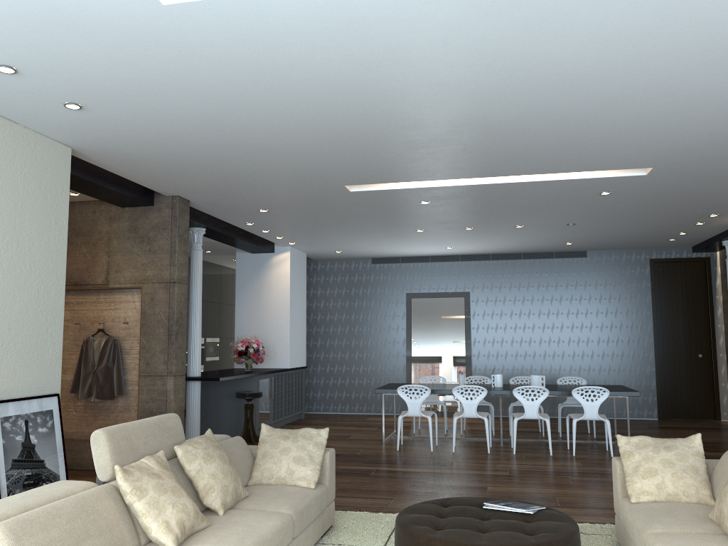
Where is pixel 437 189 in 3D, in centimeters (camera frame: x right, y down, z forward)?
(79, -90, 676)

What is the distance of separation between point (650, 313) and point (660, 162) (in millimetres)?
6086

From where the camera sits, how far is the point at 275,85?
4.00 metres

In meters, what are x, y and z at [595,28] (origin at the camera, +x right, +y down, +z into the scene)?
(1.21, -1.27, 3.29)

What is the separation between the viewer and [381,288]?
12.2 m

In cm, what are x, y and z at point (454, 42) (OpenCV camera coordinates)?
(49, -126, 343)

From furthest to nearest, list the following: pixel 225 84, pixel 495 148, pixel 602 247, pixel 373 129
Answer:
pixel 602 247, pixel 495 148, pixel 373 129, pixel 225 84

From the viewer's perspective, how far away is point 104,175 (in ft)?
20.2

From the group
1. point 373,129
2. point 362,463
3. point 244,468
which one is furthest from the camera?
point 362,463

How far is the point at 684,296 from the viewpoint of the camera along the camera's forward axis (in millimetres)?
11119

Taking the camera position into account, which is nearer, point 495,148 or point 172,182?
point 495,148

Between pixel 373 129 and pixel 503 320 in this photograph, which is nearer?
pixel 373 129

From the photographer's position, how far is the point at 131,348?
701 cm

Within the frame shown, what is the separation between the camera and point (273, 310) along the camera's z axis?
1068cm

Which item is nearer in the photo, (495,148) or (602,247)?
(495,148)

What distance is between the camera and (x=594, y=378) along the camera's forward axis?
11.2 meters

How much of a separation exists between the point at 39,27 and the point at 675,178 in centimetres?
576

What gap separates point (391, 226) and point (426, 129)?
4108 millimetres

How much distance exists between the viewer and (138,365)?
22.5 ft

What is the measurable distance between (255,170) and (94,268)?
97.2 inches

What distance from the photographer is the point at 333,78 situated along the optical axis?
3893 millimetres

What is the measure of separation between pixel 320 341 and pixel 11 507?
9.71 metres

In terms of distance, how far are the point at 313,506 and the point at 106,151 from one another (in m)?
3.39
